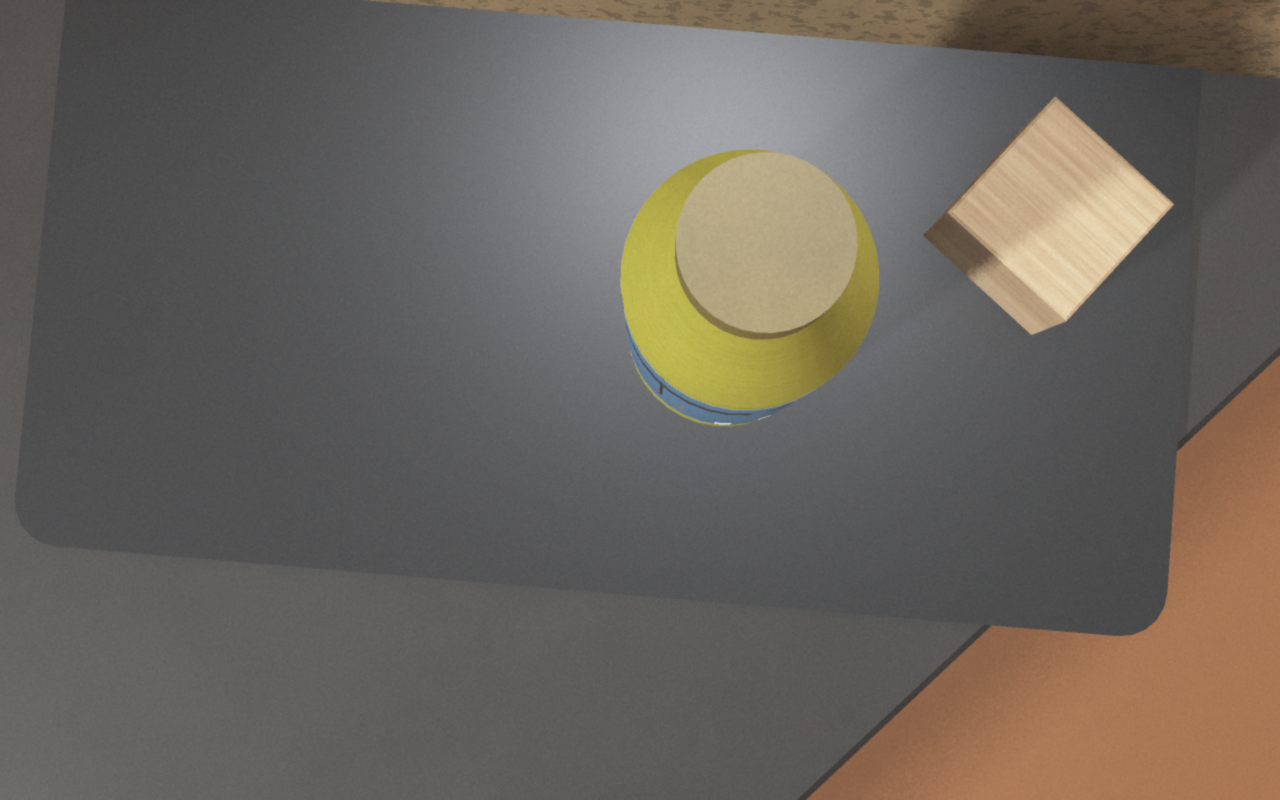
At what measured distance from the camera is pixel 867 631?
43.0 centimetres

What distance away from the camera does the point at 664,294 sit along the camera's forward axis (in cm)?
30.5

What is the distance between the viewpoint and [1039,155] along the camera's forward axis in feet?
1.296

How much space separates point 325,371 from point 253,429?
0.024 meters

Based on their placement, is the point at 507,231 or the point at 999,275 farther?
the point at 507,231

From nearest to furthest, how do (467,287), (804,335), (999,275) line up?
(804,335) < (999,275) < (467,287)

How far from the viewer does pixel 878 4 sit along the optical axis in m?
0.402

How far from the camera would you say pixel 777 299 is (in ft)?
0.909

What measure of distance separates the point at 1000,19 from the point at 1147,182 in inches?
2.09

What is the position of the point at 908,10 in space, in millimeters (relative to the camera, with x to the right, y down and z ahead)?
(65, -94, 405)

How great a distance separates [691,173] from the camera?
318 mm

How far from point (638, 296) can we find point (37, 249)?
198 mm

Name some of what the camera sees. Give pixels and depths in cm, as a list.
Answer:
- bottle [746,285]: 27.7 cm

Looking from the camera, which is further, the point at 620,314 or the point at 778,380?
the point at 620,314

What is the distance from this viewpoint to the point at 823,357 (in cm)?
31.3

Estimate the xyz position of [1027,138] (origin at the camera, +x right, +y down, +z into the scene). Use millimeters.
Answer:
(91, -61, 395)

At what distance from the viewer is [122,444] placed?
431 millimetres

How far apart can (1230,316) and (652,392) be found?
150 millimetres
